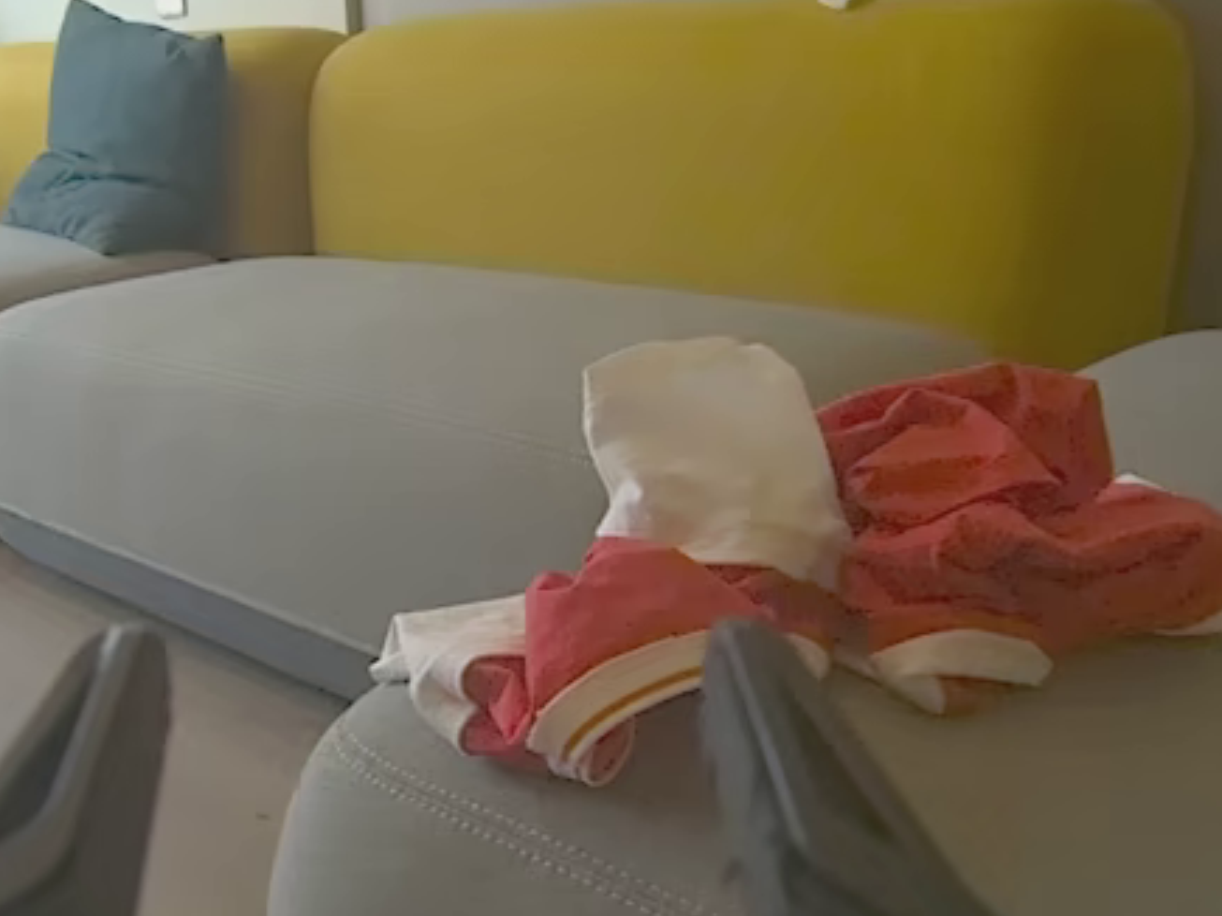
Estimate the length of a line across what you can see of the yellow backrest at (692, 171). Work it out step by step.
True size ≈ 101.4 cm
Opposite edges: (313, 171), (1186, 171)
Apparent size = 1186 − 313 = 873 px
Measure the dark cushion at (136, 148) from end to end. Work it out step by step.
True size ≈ 30.3 cm
Opposite edges: (106, 254), (169, 32)
Apparent size = √((169 − 106)² + (254 − 32)²) = 231 px
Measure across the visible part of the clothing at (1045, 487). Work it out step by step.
True size ≈ 12.4 cm
Opposite edges: (1008, 363), (1092, 643)
Apparent size = √((1092 − 1008)² + (643 − 363)²) = 292 px
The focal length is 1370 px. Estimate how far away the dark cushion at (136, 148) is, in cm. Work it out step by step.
Distance from the camera = focal length × true size / apparent size = 1370 × 30.3 / 231 = 179.7 cm
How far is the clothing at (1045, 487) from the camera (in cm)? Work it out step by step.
Distance from the camera = focal length × true size / apparent size = 1370 × 12.4 / 292 = 58.2 cm
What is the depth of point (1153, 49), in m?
1.23
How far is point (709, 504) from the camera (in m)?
0.56
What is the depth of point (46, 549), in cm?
152.5
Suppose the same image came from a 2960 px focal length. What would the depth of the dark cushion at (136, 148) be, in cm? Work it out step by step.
Distance from the camera = focal length × true size / apparent size = 2960 × 30.3 / 231 = 388.3 cm
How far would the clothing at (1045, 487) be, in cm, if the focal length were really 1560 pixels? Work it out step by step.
Distance from the camera = focal length × true size / apparent size = 1560 × 12.4 / 292 = 66.2 cm
